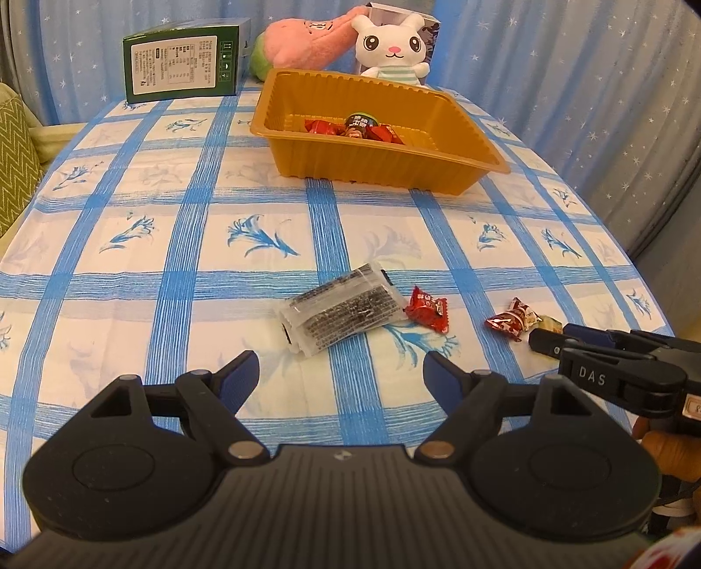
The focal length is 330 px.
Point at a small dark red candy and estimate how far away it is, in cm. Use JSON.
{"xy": [427, 310], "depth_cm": 22.6}
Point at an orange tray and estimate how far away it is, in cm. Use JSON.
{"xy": [320, 93], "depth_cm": 41.0}
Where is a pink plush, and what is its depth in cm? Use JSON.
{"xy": [302, 44], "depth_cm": 46.8}
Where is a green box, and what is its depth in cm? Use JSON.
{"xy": [198, 58], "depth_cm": 40.3}
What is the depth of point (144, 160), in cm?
31.6
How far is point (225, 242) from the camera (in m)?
0.257
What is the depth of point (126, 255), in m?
0.229
